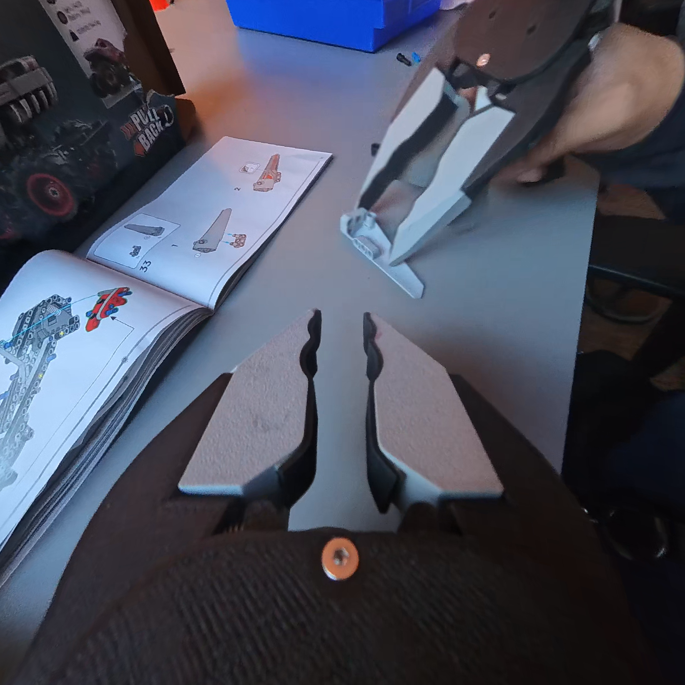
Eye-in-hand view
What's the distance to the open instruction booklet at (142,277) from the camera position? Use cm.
23.0 cm
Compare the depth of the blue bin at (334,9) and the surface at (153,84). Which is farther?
the blue bin at (334,9)
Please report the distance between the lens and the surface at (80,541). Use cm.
5.7 cm
